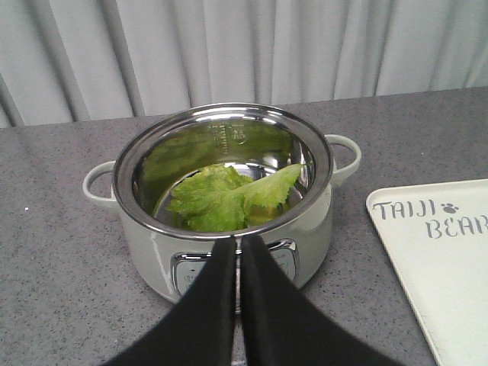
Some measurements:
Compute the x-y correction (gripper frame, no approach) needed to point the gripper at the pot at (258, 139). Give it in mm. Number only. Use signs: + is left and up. -37, -77
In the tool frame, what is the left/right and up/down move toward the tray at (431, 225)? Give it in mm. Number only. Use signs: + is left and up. -253, -173
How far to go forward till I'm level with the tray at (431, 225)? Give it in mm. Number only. 314
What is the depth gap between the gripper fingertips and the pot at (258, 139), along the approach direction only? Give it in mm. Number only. 376
